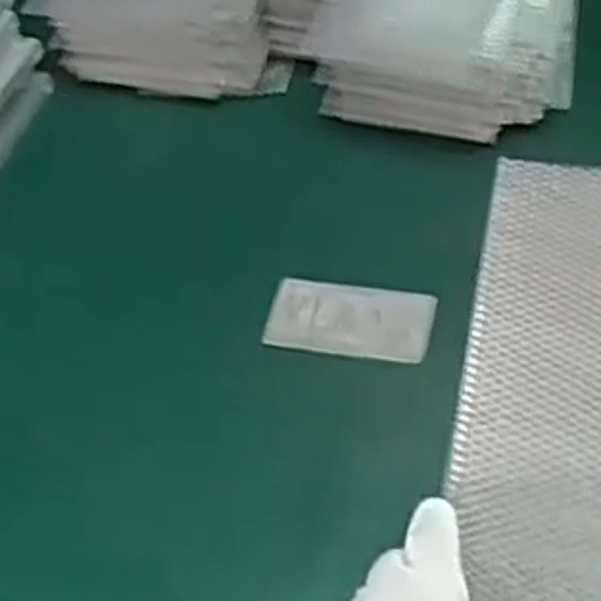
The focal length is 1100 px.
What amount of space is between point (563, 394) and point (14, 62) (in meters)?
0.353

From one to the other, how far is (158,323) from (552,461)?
9.89 inches

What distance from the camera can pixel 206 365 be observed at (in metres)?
0.641

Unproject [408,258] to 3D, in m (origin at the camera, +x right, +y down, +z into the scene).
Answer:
(0.062, -0.024, 0.630)

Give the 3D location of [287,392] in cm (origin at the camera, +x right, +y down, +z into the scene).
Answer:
(-0.7, 5.4, 64.7)

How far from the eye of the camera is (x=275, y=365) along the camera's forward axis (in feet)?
2.122

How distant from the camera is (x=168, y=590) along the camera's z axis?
0.621 meters

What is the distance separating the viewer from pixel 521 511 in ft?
1.534

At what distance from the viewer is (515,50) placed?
21.72 inches

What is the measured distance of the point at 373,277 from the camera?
0.635 meters

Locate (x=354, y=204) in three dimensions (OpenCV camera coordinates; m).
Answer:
(0.032, -0.055, 0.636)

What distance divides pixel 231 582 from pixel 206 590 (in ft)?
0.047

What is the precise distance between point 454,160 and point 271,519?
0.229 m

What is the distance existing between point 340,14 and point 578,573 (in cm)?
30.7

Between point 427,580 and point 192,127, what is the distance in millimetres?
328

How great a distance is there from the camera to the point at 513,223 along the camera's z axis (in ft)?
1.807

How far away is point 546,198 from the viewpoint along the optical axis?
558 millimetres

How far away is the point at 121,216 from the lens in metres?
0.629
